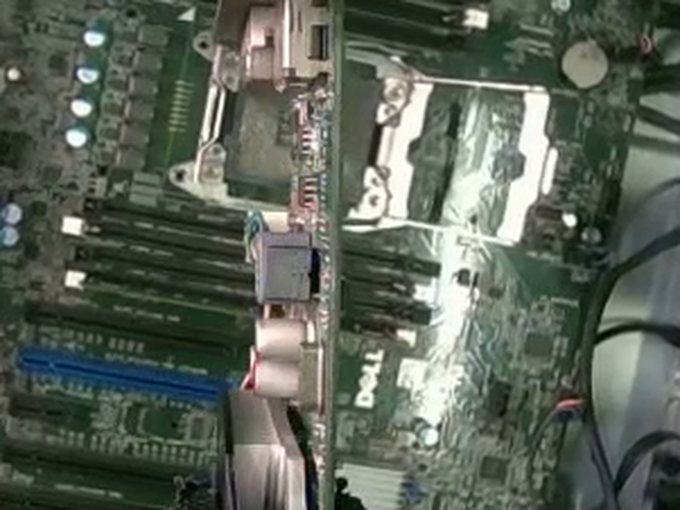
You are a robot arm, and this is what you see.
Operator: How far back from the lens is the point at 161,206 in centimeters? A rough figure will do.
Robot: roughly 37 centimeters
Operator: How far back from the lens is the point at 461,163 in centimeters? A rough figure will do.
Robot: roughly 39 centimeters
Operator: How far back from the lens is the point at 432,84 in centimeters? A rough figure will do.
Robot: roughly 37 centimeters
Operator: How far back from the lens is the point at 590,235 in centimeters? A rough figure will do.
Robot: roughly 40 centimeters
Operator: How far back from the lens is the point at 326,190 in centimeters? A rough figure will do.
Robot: roughly 13 centimeters
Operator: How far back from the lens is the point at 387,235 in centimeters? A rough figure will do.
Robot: roughly 39 centimeters
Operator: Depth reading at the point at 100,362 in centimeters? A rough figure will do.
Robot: roughly 37 centimeters
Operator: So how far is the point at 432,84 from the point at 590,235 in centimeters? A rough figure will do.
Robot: roughly 10 centimeters
